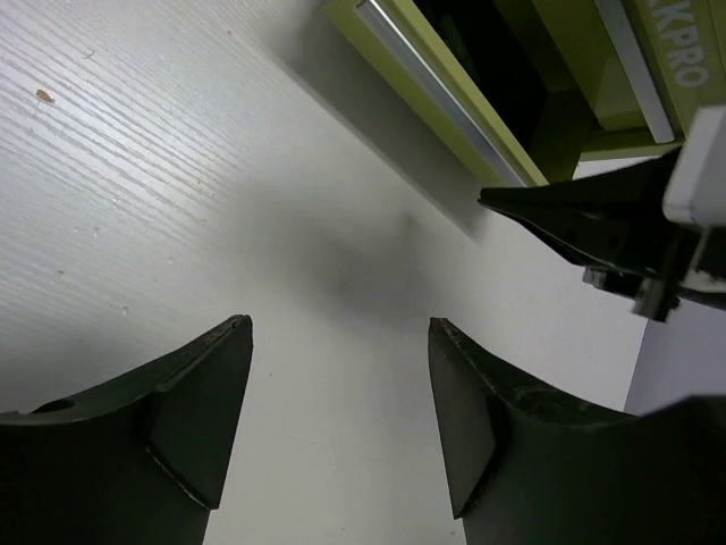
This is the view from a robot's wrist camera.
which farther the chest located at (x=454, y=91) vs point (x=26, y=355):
The chest located at (x=454, y=91).
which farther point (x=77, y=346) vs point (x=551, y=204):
Point (x=551, y=204).
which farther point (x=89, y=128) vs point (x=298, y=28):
Point (x=298, y=28).
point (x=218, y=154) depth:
0.253 metres.
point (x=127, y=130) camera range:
0.222 metres.
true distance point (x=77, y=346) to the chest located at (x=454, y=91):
0.246 metres.
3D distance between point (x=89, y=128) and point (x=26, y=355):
0.111 metres.
